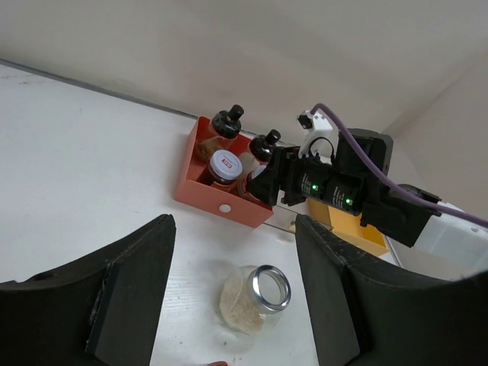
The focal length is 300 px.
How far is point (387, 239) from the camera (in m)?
0.92
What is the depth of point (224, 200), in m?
0.55
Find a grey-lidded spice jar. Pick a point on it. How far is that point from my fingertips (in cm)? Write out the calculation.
Where the fingertips would meet: pixel (234, 219), depth ≈ 14.9 cm
Grey-lidded spice jar: pixel (256, 293), depth ≈ 41.0 cm
Ahead = object depth - fingertip depth = 41.0 - 14.9 = 26.1 cm
Right of the fingertips ≈ 2.0 cm
Down from the fingertips ≈ 12.9 cm
Total distance = sqrt(ahead^2 + right^2 + down^2) = sqrt(26.1^2 + 2.0^2 + 12.9^2) = 29.2 cm
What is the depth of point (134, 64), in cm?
60.1
